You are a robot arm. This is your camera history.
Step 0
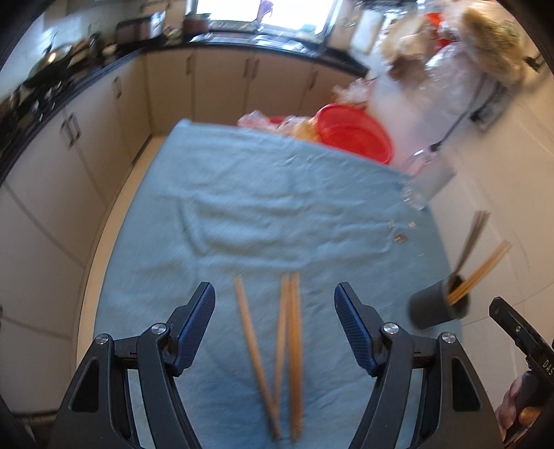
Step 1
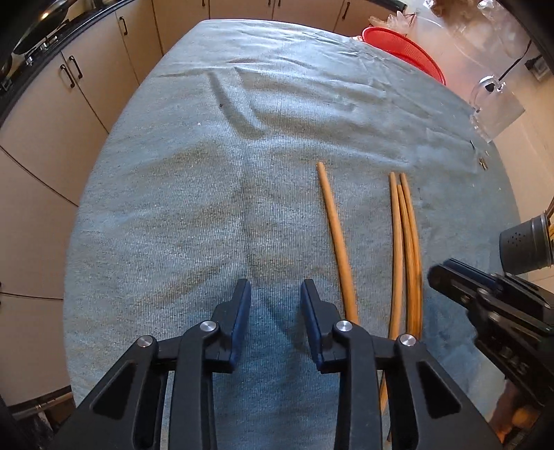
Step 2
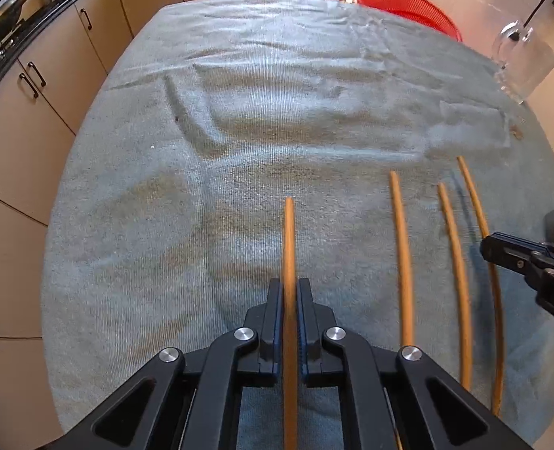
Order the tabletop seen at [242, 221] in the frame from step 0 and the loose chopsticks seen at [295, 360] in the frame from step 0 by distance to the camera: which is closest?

The loose chopsticks.

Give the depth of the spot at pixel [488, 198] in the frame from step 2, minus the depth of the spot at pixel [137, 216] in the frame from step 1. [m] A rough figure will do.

0.03 m.

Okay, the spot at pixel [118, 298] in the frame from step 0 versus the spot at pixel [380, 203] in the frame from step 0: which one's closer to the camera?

The spot at pixel [118, 298] in the frame from step 0.

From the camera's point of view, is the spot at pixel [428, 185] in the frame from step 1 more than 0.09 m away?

Yes.

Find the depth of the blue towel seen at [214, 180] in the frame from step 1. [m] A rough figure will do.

Roughly 0.14 m.

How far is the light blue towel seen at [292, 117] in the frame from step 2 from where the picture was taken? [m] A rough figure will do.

Roughly 0.17 m.

